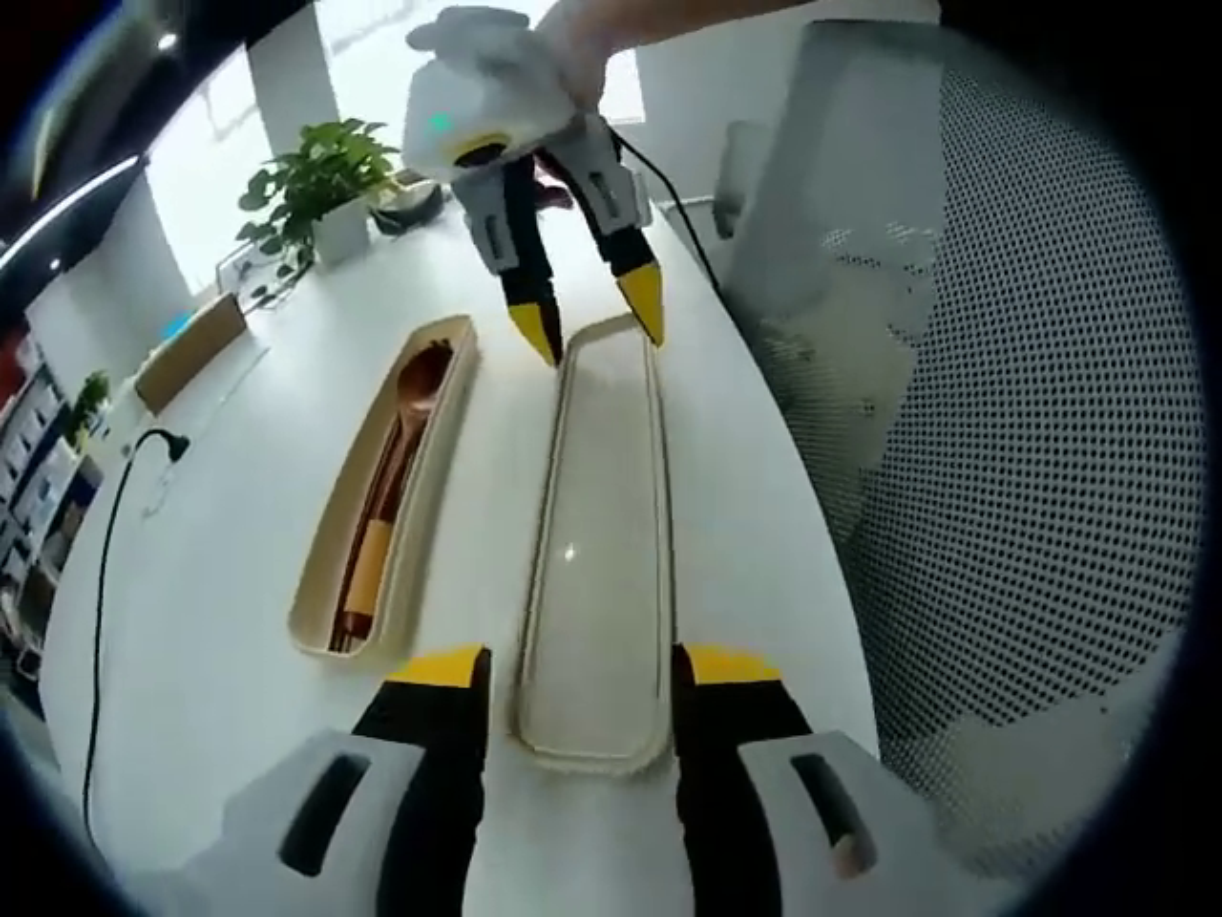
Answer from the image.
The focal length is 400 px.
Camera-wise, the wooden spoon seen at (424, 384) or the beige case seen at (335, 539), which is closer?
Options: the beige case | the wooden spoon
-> the beige case
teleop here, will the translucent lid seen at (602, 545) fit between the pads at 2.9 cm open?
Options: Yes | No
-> No
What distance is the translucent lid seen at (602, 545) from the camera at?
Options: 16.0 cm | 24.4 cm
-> 16.0 cm
